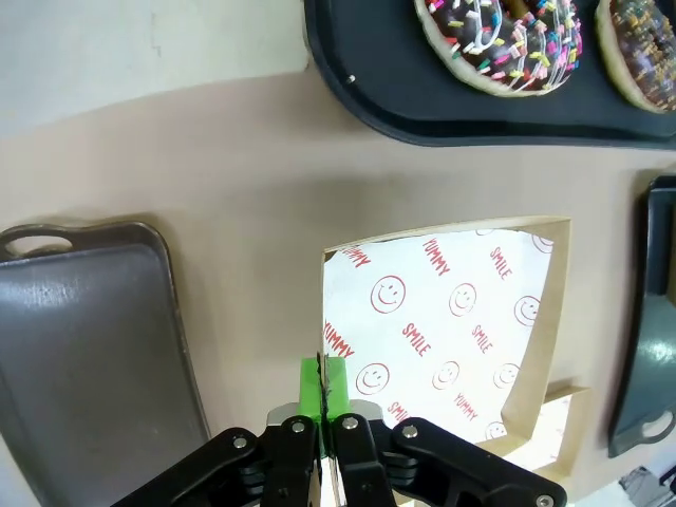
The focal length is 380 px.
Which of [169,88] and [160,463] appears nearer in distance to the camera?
[169,88]

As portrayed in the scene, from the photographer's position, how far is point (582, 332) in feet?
1.223

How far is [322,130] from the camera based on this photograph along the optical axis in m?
0.303

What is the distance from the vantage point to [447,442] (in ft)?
0.286

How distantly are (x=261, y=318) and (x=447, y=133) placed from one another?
0.224 m

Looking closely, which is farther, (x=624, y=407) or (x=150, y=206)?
(x=624, y=407)

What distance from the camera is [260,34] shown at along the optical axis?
0.925 feet

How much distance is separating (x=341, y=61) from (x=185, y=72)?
0.431 ft

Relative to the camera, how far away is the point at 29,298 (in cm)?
28.8

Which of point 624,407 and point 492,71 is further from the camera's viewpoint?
point 624,407

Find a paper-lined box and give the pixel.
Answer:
[453, 326]

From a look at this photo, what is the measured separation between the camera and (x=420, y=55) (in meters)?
0.289

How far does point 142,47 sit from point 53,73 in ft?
0.317

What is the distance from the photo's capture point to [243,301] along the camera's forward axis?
12.59 inches

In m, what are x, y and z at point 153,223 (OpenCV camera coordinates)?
(-0.150, -0.032, 0.299)

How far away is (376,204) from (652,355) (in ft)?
1.434

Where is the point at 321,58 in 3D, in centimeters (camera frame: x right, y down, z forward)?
(-0.8, -16.3, 28.0)

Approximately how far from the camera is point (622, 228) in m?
0.354
